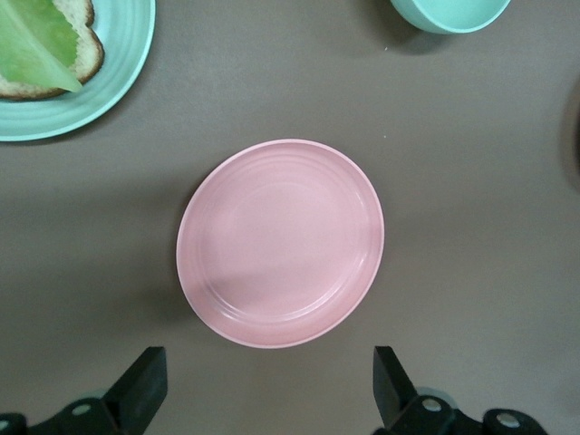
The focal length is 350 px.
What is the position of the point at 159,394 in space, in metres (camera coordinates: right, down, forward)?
(-0.055, 0.071, 0.143)

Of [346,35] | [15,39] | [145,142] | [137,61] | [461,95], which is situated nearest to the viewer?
[15,39]

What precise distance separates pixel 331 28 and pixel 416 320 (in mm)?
336

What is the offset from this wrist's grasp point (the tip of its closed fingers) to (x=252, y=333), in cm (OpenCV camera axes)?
(-2.8, 4.6, 17.2)

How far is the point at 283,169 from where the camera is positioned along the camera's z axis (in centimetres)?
31.9

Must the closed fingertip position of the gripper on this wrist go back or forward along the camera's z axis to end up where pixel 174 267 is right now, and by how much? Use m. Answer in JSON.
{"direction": "forward", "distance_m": 0.149}

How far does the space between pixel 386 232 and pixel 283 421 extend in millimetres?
241

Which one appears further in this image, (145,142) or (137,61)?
(145,142)

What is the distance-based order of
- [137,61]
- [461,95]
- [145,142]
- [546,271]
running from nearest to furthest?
1. [137,61]
2. [145,142]
3. [461,95]
4. [546,271]

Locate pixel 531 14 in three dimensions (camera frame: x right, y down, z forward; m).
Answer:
(0.264, -0.229, 0.386)

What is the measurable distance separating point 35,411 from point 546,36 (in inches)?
25.21

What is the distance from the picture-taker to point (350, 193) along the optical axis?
34.1 centimetres

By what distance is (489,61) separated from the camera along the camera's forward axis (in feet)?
1.25

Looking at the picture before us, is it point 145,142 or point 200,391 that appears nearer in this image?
point 145,142

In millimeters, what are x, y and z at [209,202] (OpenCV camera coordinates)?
(-70, -16, 297)

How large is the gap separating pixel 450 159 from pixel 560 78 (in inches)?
7.17

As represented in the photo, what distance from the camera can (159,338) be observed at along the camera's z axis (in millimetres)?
322

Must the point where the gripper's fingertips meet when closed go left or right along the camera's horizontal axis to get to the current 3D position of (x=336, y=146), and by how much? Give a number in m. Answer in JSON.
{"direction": "right", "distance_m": 0.053}

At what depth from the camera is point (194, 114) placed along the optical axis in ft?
0.95

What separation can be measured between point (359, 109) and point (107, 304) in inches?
11.41

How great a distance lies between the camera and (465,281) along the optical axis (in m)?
0.44

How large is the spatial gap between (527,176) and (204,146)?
1.302ft

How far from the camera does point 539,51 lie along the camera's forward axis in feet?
1.31

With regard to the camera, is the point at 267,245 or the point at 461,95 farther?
the point at 461,95

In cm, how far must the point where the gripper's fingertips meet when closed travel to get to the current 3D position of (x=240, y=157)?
17.4

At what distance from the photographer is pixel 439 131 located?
1.240 feet

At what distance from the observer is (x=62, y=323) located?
11.42 inches
